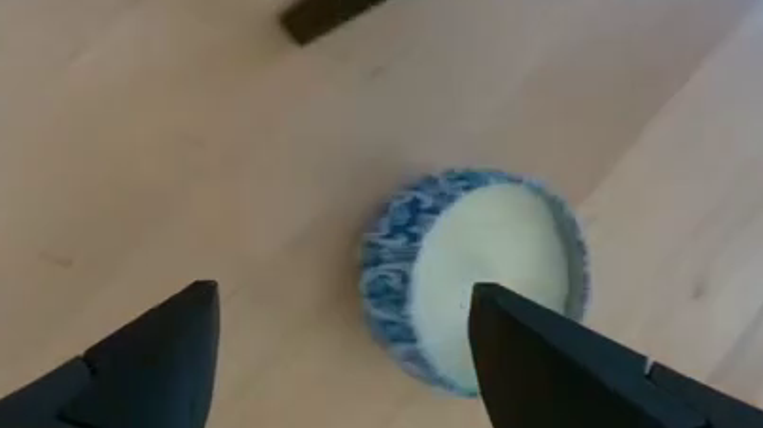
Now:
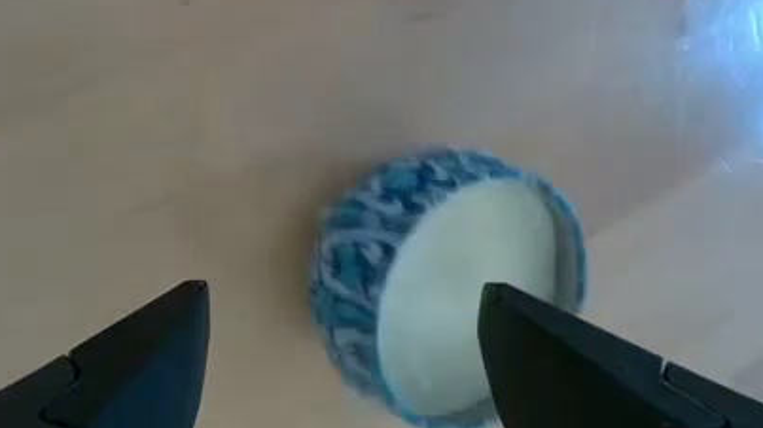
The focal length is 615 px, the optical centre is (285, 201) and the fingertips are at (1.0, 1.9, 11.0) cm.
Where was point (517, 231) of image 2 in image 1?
[510, 224]
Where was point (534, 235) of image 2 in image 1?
[528, 221]
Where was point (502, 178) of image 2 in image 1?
[477, 190]
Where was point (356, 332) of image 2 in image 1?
[406, 343]
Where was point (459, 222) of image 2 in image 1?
[454, 235]
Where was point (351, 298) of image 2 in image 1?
[391, 319]
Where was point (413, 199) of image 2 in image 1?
[411, 230]
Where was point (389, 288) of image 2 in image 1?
[416, 303]
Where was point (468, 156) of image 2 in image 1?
[446, 178]
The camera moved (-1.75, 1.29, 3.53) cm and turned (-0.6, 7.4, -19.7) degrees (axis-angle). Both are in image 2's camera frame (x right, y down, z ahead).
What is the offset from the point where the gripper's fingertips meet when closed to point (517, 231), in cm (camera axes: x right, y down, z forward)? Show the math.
Match in image 1: (510, 224)
Lens distortion: small
With the camera's turn undone = (510, 224) rotated by (0.6, -7.4, 19.7) degrees = (406, 275)
Parallax in x = 406 - 517 = -111 px
Pixels from centre = 406 - 285 = 121 px
Depth = (focal length * move right - pixels from centre * move ahead) / parallax = (615 * (-1.75) - 121 * 3.53) / (-111) = (-1076.25 - 427.13) / (-111) = -1503.38 / (-111) = 13.5 cm
Right of the camera = (x - centre x) * depth / focal length = (517 - 285) * 13.5 / 615 = 5.1 cm
Down from the camera = (y - centre y) * depth / focal length = (231 - 201) * 13.5 / 615 = 0.7 cm
Offset = (right, down, depth) - fingertips = (5.1, 0.7, 13.5) - (1.0, 1.9, 11.0) = (4.1, -1.2, 2.5) cm
Between the fingers? no
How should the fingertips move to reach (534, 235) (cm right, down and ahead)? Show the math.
Match in image 1: (528, 221)
Lens distortion: small
With the camera's turn undone = (528, 221) rotated by (0.6, -7.4, 19.7) degrees = (423, 278)
Parallax in x = 423 - 534 = -111 px
Pixels from centre = 423 - 285 = 138 px
Depth = (focal length * move right - pixels from centre * move ahead) / parallax = (615 * (-1.75) - 138 * 3.53) / (-111) = (-1076.25 - 487.14) / (-111) = -1563.39 / (-111) = 14.1 cm
Right of the camera = (x - centre x) * depth / focal length = (534 - 285) * 14.1 / 615 = 5.7 cm
Down from the camera = (y - centre y) * depth / focal length = (235 - 201) * 14.1 / 615 = 0.8 cm
Offset = (right, down, depth) - fingertips = (5.7, 0.8, 14.1) - (1.0, 1.9, 11.0) = (4.7, -1.1, 3.1) cm
Between the fingers? no
